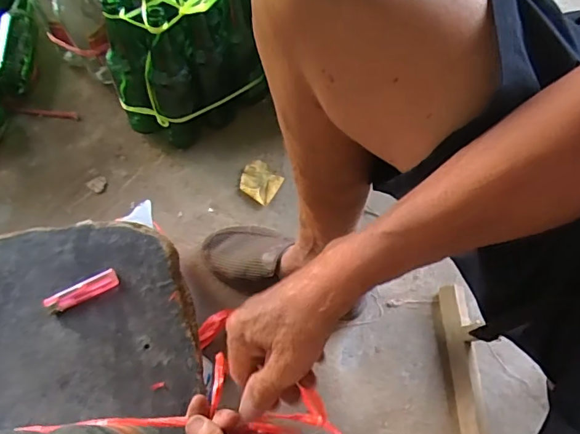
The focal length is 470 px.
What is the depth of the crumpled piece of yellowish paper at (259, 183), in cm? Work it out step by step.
Edge pixels: (243, 169), (276, 193)
True span ≈ 7.2 cm
Span in pixels = √((276 - 243)² + (193 - 169)²) = 41 px
Distance from the camera = focal length × true span / span in pixels = 470 × 7.2 / 41 = 82.5 cm
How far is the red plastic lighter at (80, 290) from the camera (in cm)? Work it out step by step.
Edge pixels: (46, 307), (117, 274)
True span ≈ 8.8 cm
Span in pixels = √((117 - 46)² + (307 - 274)²) = 78 px
Distance from the camera = focal length × true span / span in pixels = 470 × 8.8 / 78 = 53.0 cm
